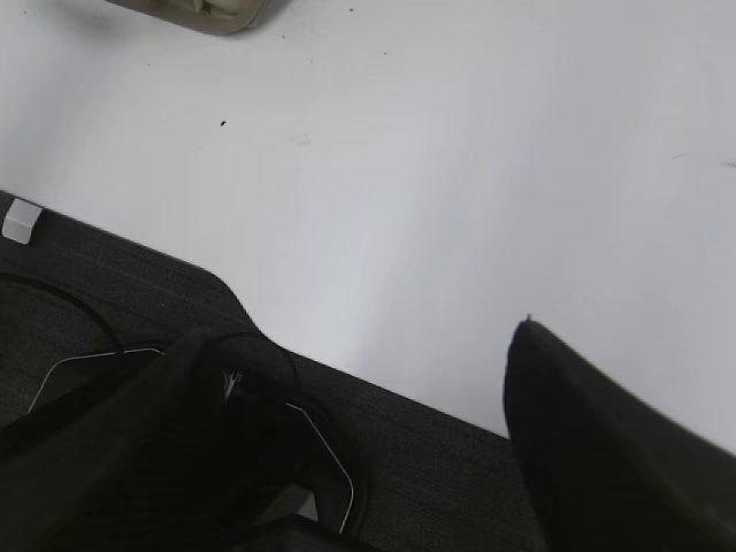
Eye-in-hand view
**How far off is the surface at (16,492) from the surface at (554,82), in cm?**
I'd say 33.6 cm.

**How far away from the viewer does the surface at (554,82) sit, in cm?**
Around 33.7 cm.

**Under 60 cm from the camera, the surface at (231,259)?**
yes

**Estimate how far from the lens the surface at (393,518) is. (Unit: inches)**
Looks like 39.5 in.

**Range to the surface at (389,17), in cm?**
The surface at (389,17) sits about 34.7 cm away.

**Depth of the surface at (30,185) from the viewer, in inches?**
It's about 12.9 in away.

